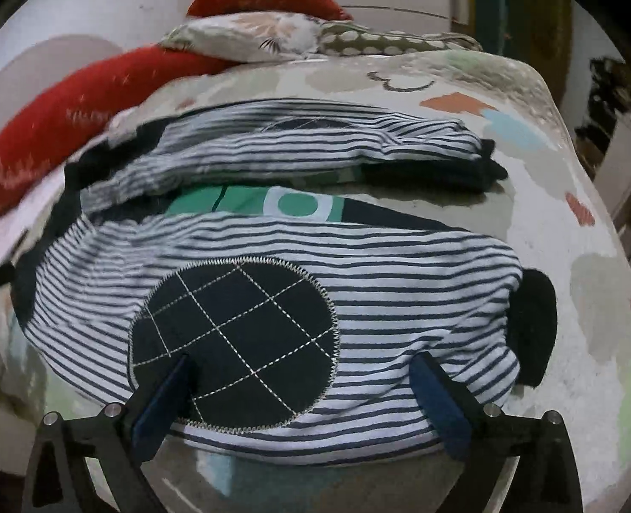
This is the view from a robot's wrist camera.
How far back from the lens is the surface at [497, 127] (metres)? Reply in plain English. Relative to the camera, the surface at [497, 127] sits at a depth of 0.216 m.
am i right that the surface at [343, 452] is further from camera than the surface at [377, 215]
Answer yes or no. no
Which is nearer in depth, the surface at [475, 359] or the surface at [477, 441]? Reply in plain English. Of the surface at [475, 359] and the surface at [477, 441], the lower depth value goes to the surface at [477, 441].
